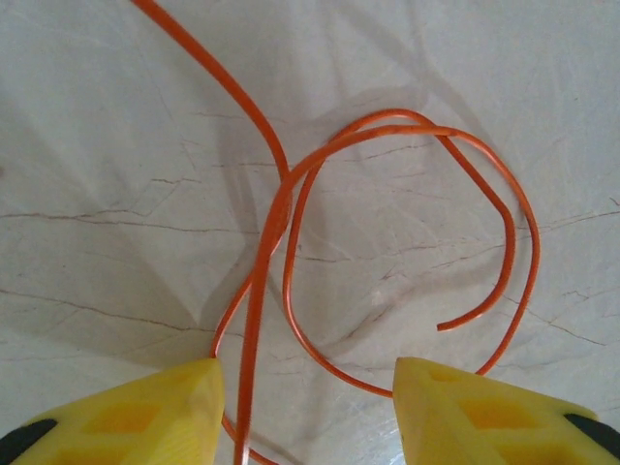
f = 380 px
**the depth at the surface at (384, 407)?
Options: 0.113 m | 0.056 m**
0.113 m

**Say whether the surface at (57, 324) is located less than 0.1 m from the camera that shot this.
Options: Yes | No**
Yes

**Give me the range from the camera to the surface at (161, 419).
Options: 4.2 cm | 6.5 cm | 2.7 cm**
6.5 cm

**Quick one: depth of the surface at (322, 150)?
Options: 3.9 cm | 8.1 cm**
8.1 cm

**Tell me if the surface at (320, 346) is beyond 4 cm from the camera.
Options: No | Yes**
Yes

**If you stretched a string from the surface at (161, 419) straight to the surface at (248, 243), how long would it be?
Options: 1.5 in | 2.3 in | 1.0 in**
1.5 in

